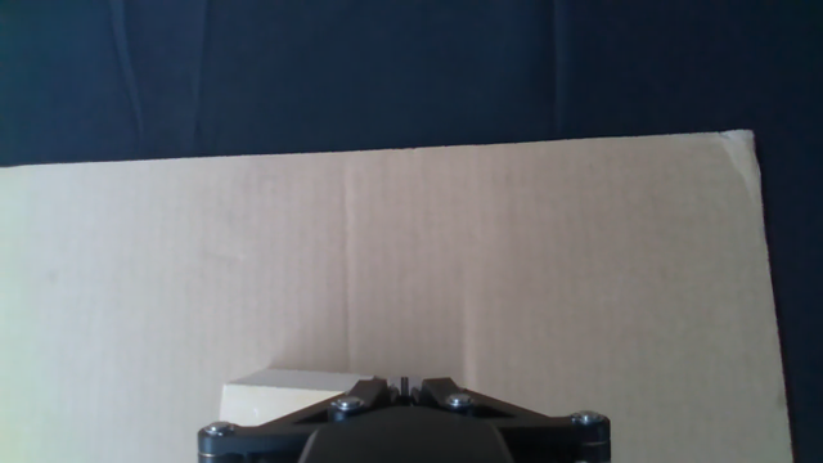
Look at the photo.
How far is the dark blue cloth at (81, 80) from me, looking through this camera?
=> 13.0 in.
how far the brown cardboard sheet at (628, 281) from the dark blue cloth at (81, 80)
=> 12.6 in.
